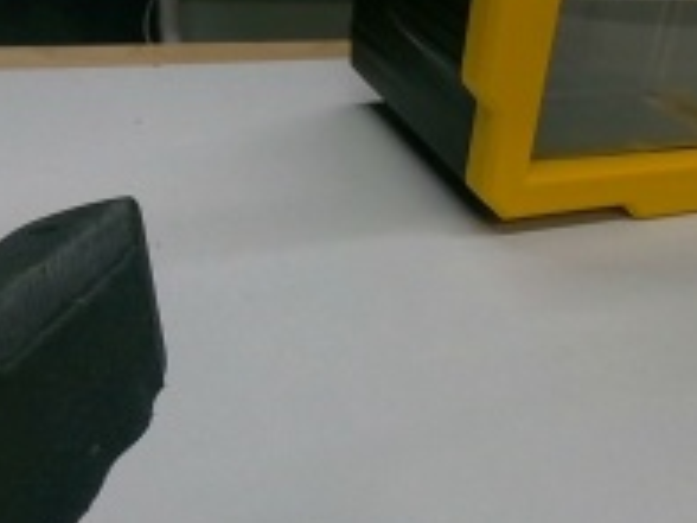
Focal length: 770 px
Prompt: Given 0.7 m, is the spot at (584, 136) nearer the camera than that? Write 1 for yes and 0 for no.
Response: 1

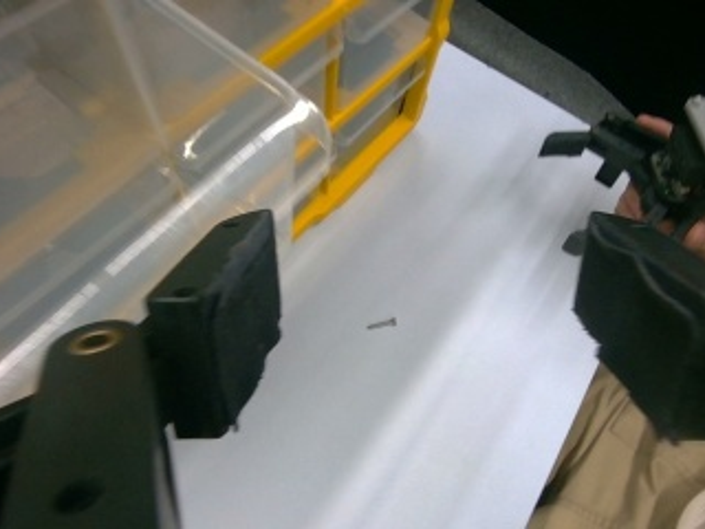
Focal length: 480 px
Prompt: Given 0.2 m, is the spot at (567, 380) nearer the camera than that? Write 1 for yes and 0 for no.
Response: 0

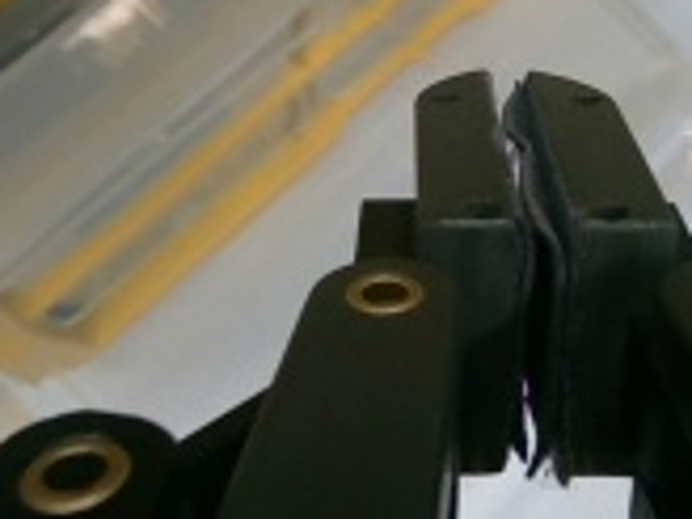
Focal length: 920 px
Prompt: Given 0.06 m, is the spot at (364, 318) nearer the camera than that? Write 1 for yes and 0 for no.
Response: 0

